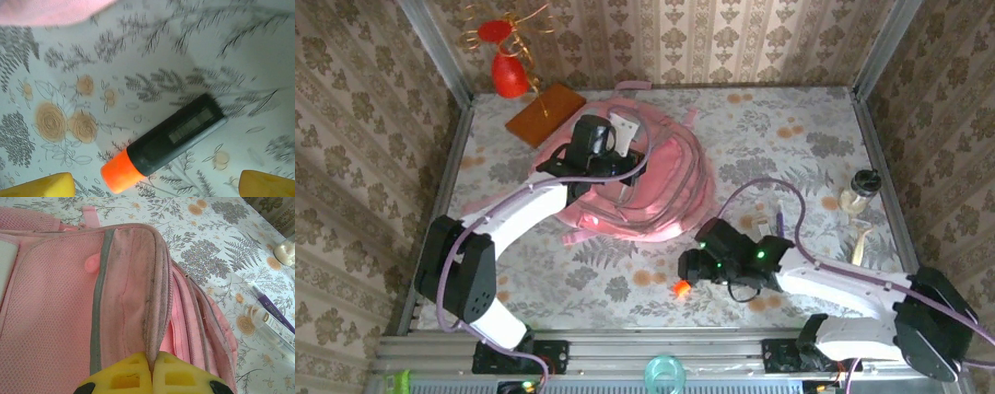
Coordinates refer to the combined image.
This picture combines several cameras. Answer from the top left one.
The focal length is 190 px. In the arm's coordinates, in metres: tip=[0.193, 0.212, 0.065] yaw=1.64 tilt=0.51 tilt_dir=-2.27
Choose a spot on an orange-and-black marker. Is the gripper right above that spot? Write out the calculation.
Orange-and-black marker: pixel (163, 141)
Spot straight below the gripper: (178, 154)
Offset right in the picture ≈ -0.010 m
Offset up in the picture ≈ 0.010 m
Picture right, in the arm's axes = (cos(yaw), sin(yaw)) = (cos(1.64), sin(1.64)) = (-0.069, 0.998)
Picture up, in the arm's axes = (-sin(yaw), cos(yaw)) = (-0.998, -0.069)
Move = offset right × picture right + offset up × picture up = -0.010 × (-0.069, 0.998) + 0.010 × (-0.998, -0.069) = (-0.009, -0.011) m
Target = tip + move = (0.193, 0.212) + (-0.009, -0.011) = (0.184, 0.201) m
Length of the move = √((-0.009)² + (-0.011)²) = 0.014 m
Lined up (within 0.02 m)? 0.014 < 0.02, so yes
